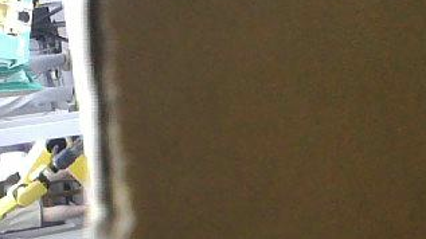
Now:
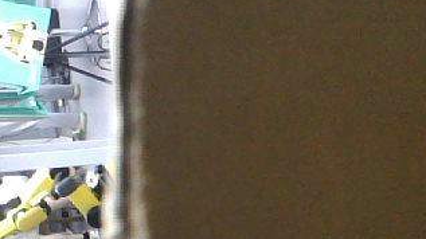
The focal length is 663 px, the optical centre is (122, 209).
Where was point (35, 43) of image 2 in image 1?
[21, 15]
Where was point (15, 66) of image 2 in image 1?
[2, 39]
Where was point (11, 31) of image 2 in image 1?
out of view
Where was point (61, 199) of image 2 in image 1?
[59, 172]
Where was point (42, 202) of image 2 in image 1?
[41, 176]
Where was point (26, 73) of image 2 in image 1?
[14, 46]
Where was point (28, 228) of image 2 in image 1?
[29, 203]
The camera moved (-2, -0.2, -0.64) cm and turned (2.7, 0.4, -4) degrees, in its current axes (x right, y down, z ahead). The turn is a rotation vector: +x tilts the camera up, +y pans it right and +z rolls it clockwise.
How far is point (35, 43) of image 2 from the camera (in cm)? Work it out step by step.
Match in image 1: (21, 15)
Lens distortion: small
With the camera's turn undone = (21, 15) rotated by (-2.7, -0.4, 4) degrees = (30, 42)
Shift in x = 30 − 35 = -5 px, too small to triangulate
Depth ≈ 319.1 cm
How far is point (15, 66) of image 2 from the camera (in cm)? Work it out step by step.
Match in image 1: (2, 39)
Lens distortion: small
With the camera's turn undone = (2, 39) rotated by (-2.7, -0.4, 4) degrees = (10, 64)
Shift in x = 10 − 15 = -5 px, too small to triangulate
Depth ≈ 319.0 cm
